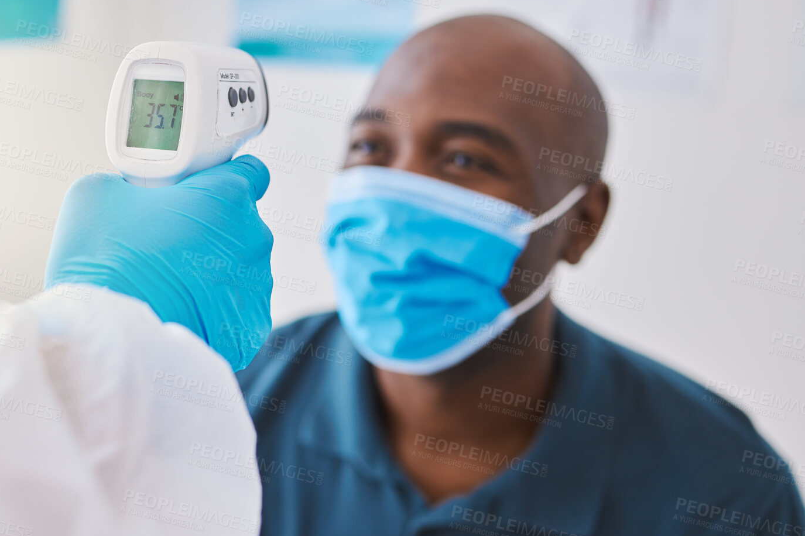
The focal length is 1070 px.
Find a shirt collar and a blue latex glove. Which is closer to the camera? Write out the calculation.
Shirt collar: pixel (507, 490), depth ≈ 69.9 cm
Blue latex glove: pixel (175, 250), depth ≈ 49.2 cm
Depths: 49.2 < 69.9
Answer: blue latex glove
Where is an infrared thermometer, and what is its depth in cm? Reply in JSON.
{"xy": [182, 109], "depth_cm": 50.9}
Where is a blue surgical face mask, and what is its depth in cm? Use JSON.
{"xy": [426, 266], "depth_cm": 70.1}
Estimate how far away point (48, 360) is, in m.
0.409
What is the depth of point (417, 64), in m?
0.712
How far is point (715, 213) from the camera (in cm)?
97.7
